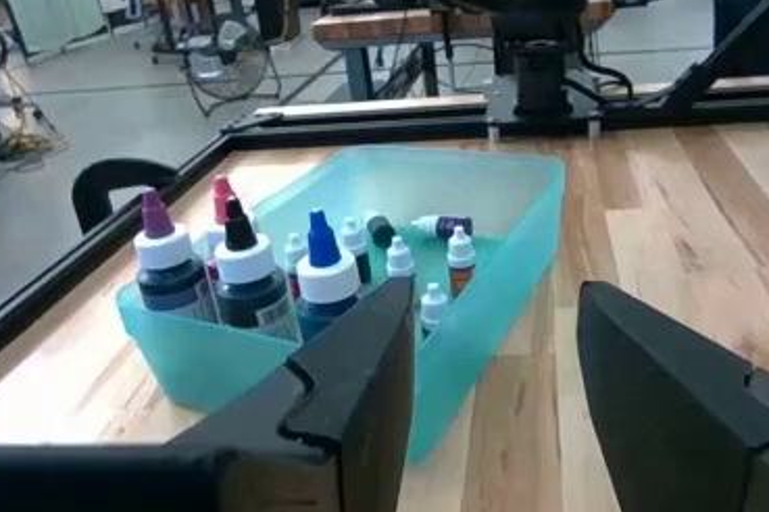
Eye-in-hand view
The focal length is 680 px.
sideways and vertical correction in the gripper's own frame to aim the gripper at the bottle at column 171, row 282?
154 mm to the left; 105 mm down
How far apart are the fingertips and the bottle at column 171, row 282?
286 mm
